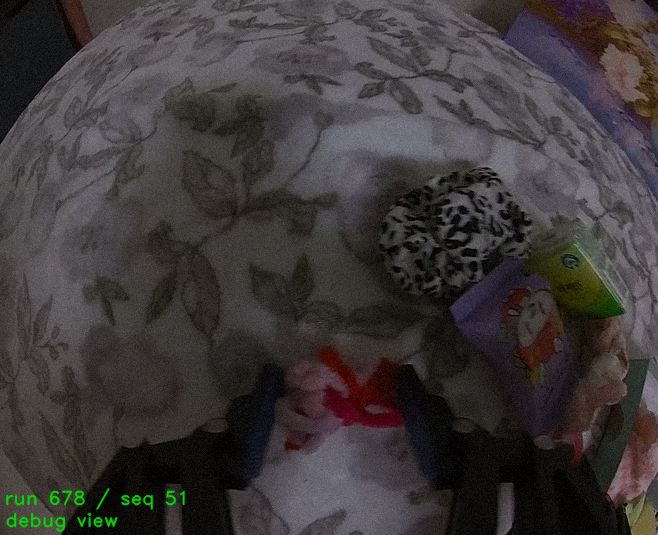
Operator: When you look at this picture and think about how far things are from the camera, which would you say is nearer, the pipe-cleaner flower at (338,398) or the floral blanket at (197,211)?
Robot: The pipe-cleaner flower is closer to the camera.
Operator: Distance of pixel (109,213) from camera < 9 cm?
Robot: Nope
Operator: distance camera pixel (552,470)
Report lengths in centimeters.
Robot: Close to 4.3 cm.
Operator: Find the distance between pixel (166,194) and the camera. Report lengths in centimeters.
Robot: The camera is 13.7 cm from pixel (166,194).
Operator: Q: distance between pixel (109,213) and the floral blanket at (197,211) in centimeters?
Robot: Roughly 6.3 cm.
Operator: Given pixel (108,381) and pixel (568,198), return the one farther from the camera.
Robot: pixel (568,198)
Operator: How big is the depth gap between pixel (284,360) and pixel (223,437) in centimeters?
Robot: It's 5.2 cm farther away.
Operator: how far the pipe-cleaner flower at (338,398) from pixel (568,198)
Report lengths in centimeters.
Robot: That's roughly 22.3 cm.
